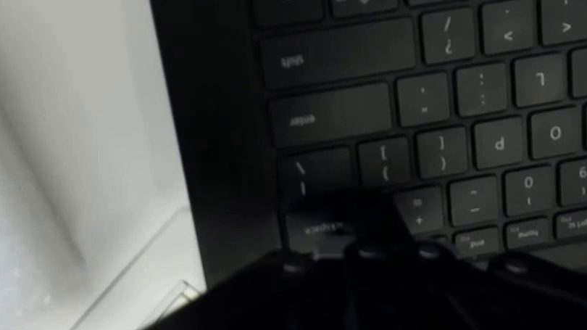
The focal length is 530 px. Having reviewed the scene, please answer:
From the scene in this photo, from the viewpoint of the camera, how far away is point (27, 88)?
0.502 ft

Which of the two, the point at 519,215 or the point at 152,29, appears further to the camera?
the point at 519,215

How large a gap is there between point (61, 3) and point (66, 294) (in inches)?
3.49

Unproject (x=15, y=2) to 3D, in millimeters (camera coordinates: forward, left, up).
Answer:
(147, 78, 46)

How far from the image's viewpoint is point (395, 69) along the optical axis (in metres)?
0.167

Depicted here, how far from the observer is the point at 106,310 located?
17.5 cm

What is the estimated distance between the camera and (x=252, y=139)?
16.5 cm

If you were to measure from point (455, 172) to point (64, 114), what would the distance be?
12.5 centimetres

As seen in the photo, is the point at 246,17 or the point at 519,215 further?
the point at 519,215

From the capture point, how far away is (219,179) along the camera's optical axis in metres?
0.166

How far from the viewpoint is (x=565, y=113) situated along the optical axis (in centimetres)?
17.9

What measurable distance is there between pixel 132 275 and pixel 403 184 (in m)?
0.095

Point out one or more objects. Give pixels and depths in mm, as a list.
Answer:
- backslash key (318, 169): 171 mm
- backspace key (309, 232): 175 mm

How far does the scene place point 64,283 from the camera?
162 millimetres

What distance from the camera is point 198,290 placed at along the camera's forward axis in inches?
7.04

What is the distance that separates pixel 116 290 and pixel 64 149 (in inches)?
1.96

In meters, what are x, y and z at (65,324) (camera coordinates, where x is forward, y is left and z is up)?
(0.173, 0.076, -0.053)
